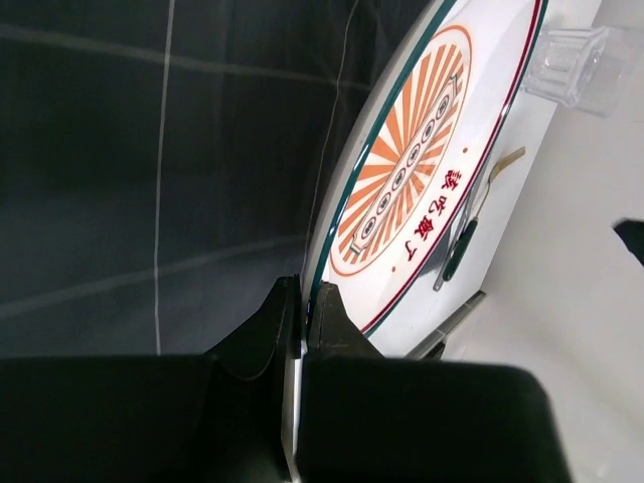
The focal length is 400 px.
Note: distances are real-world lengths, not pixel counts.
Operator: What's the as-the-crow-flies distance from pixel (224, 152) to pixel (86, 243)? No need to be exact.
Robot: About 7 centimeters apart.
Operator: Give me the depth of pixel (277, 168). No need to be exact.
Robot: I'd estimate 20 centimeters.
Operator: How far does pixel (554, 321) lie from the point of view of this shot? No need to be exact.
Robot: The depth is 74 centimeters.
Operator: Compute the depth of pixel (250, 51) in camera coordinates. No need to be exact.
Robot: That's 16 centimeters.
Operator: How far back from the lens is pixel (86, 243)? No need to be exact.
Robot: Somewhere near 15 centimeters.
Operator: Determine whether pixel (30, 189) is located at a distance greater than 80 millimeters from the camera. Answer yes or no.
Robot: yes
